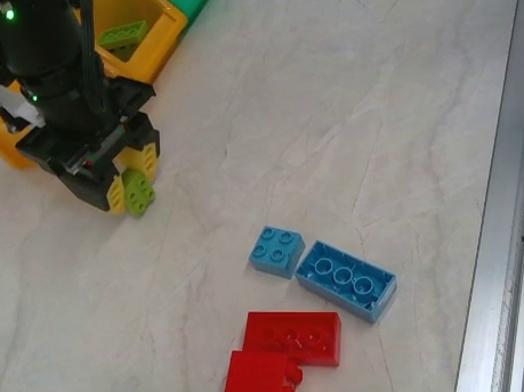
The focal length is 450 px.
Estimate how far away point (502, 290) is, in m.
0.29
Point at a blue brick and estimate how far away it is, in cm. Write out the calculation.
Location: (353, 284)
Opposite edges: (306, 257), (387, 301)
Apparent size = √((387 − 306)² + (301 − 257)²) = 92 px
Physical size ≈ 6.6 cm
Depth = focal length × physical size ÷ apparent size = 450 × 6.6 ÷ 92 = 32.3 cm
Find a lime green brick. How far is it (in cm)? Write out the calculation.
Location: (139, 195)
Opposite edges: (136, 170), (142, 215)
Apparent size = √((142 − 136)² + (215 − 170)²) = 45 px
Physical size ≈ 4.3 cm
Depth = focal length × physical size ÷ apparent size = 450 × 4.3 ÷ 45 = 43.0 cm
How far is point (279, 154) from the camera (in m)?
0.42
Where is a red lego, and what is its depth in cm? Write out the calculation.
Location: (307, 335)
Opposite edges: (245, 336), (339, 339)
Apparent size = √((339 − 245)² + (339 − 336)²) = 94 px
Physical size ≈ 6.5 cm
Depth = focal length × physical size ÷ apparent size = 450 × 6.5 ÷ 94 = 31.1 cm
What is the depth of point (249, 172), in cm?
42.1
